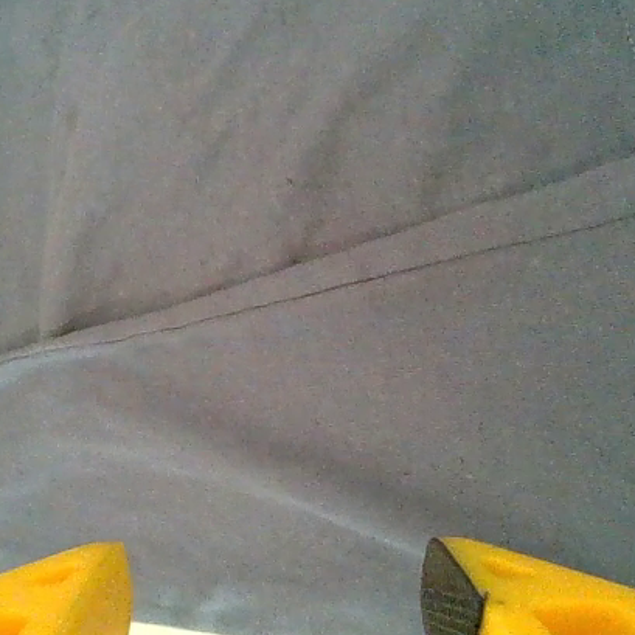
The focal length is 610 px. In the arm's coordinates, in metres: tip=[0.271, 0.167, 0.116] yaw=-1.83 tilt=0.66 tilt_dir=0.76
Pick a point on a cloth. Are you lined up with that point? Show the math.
Cloth: pixel (295, 274)
Where the gripper would land, going straight down: (473, 419)
Offset right in the picture ≈ -0.061 m
Offset up in the picture ≈ 0.042 m
Picture right, in the arm's axes = (cos(yaw), sin(yaw)) = (cos(-1.83), sin(-1.83)) = (-0.256, -0.967)
Picture up, in the arm's axes = (-sin(yaw), cos(yaw)) = (0.967, -0.256)
Move = offset right × picture right + offset up × picture up = -0.061 × (-0.256, -0.967) + 0.042 × (0.967, -0.256) = (0.056, 0.048) m
New position = tip + move = (0.271, 0.167) + (0.056, 0.048) = (0.327, 0.215) m
Length of the move = √(0.056² + 0.048²) = 0.074 m
Lined up (within 0.02 m)? 0.074 ≥ 0.02, so no
